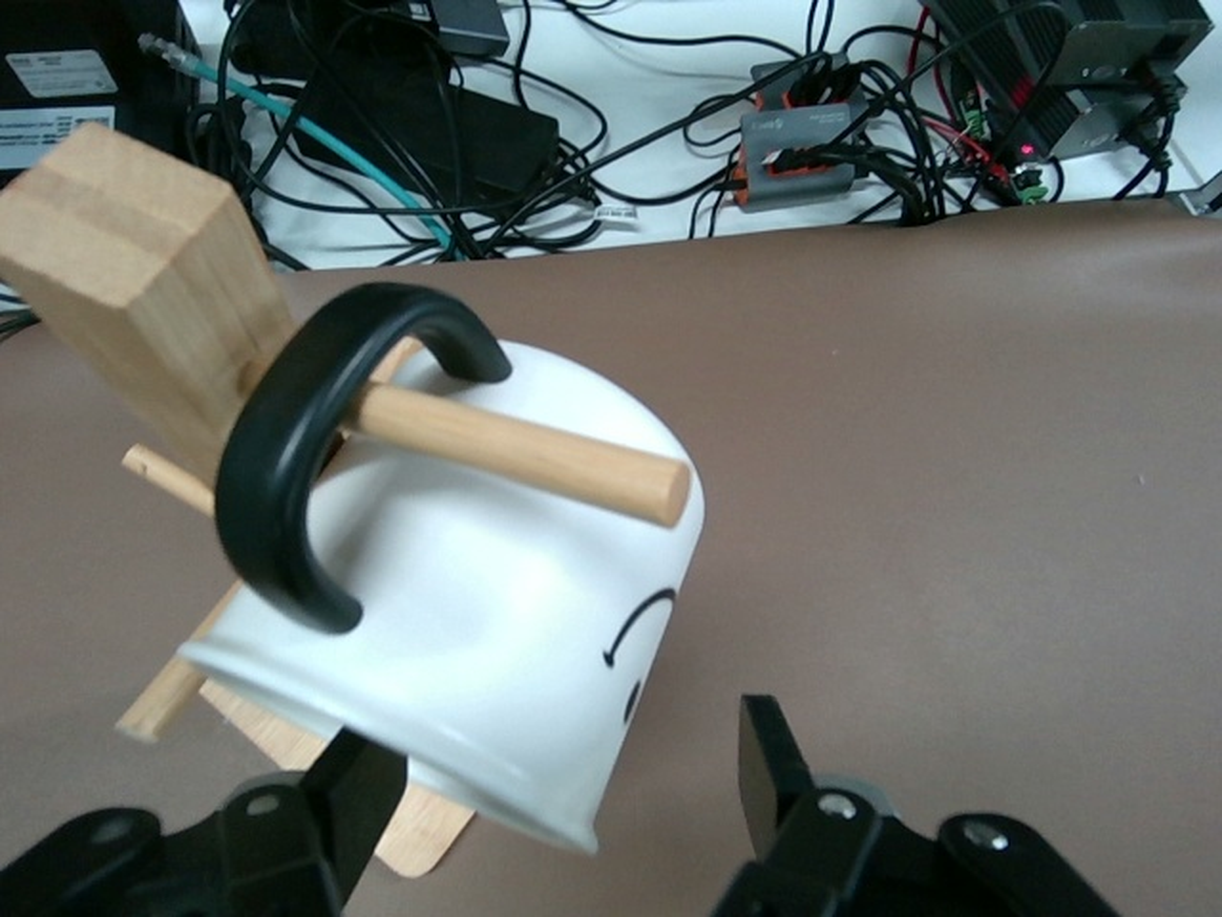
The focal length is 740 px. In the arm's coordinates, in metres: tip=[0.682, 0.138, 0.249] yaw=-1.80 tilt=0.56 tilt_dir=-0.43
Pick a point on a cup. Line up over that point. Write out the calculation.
Cup: pixel (476, 631)
Spot straight below the gripper: (570, 746)
Offset right in the image ≈ -0.019 m
Offset up in the image ≈ 0.016 m
Image right, in the arm's axes = (cos(yaw), sin(yaw)) = (cos(-1.80), sin(-1.80)) = (-0.227, -0.974)
Image up, in the arm's axes = (-sin(yaw), cos(yaw)) = (0.974, -0.227)
Move = offset right * image right + offset up * image up = -0.019 * (-0.227, -0.974) + 0.016 * (0.974, -0.227) = (0.020, 0.015) m
Goal = tip + move = (0.682, 0.138) + (0.020, 0.015) = (0.702, 0.153) m
Length of the move = sqrt(0.020^2 + 0.015^2) = 0.025 m
Lined up to begin with (within 0.02 m)? 0.025 >= 0.02, so no
